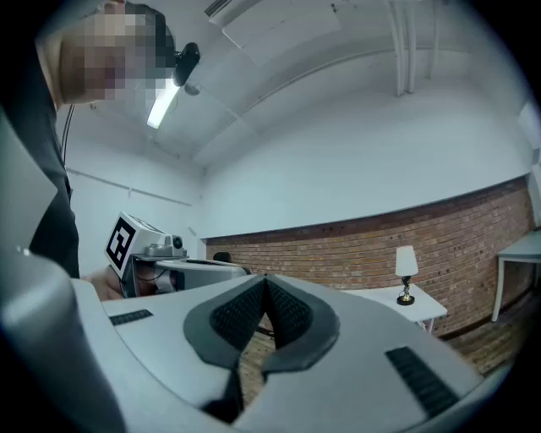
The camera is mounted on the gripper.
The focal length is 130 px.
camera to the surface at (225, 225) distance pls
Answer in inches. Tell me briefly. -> Seen from the camera, the surface at (225, 225) lies at a depth of 78.9 inches.
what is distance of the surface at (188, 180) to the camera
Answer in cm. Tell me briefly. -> The surface at (188, 180) appears at a camera distance of 249.5 centimetres.
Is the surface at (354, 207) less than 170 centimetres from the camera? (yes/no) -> yes
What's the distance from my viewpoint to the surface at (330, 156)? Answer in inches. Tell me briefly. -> The camera is separated from the surface at (330, 156) by 48.4 inches.
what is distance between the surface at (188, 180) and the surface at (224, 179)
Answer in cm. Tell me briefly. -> From the surface at (188, 180) to the surface at (224, 179) it is 97.1 centimetres.
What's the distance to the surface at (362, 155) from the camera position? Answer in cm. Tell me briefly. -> Along the camera's viewing axis, the surface at (362, 155) is 103.8 centimetres out.
